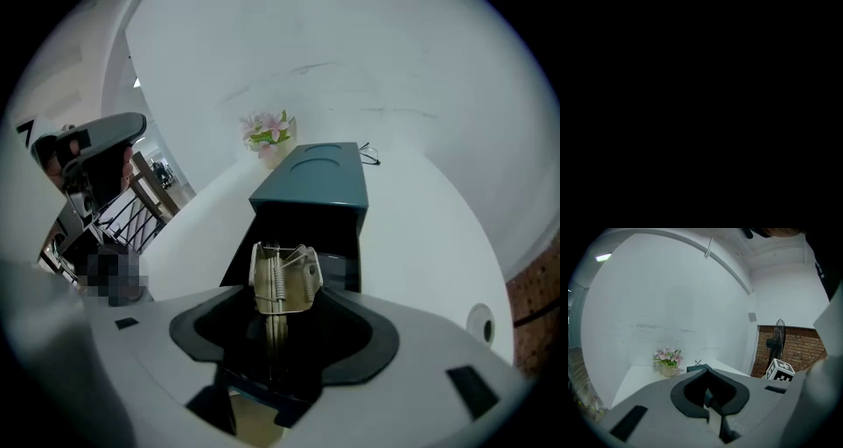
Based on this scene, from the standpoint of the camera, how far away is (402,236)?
0.165m

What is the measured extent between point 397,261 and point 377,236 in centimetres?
5.1

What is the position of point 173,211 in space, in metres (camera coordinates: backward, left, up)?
(-1.899, 1.877, 0.202)

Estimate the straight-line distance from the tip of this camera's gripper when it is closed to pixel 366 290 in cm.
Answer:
11.9

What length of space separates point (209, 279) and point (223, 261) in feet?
0.126

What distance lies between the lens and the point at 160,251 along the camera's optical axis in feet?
0.906

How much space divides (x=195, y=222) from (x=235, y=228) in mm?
149

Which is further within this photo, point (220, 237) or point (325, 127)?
point (325, 127)

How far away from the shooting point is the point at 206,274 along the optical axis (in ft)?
0.664

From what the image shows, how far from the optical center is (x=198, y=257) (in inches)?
9.18

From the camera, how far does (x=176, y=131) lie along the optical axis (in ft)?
1.976

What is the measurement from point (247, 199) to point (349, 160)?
254 millimetres

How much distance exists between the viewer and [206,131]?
1.825ft

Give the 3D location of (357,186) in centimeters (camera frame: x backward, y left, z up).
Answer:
(-14.9, -9.4, 4.5)

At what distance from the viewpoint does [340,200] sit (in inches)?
5.41

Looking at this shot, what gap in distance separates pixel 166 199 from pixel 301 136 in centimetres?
241.1

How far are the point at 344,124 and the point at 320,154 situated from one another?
262 mm

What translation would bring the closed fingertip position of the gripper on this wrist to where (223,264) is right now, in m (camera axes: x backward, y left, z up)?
(-0.105, 0.093, -0.019)

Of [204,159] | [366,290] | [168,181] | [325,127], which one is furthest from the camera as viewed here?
[168,181]

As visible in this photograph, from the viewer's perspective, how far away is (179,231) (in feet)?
1.047

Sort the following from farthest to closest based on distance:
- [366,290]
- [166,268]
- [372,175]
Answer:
[372,175]
[166,268]
[366,290]

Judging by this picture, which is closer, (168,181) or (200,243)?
(200,243)

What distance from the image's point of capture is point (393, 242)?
0.541 feet

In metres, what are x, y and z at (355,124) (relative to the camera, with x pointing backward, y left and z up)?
(-0.346, -0.247, 0.328)

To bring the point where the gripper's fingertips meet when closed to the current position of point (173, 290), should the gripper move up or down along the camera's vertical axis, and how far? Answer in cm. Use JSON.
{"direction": "down", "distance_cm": 7.3}

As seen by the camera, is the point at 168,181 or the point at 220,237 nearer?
the point at 220,237

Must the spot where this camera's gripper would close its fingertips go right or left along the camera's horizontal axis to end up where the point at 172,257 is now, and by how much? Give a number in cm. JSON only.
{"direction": "left", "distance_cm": 24.9}
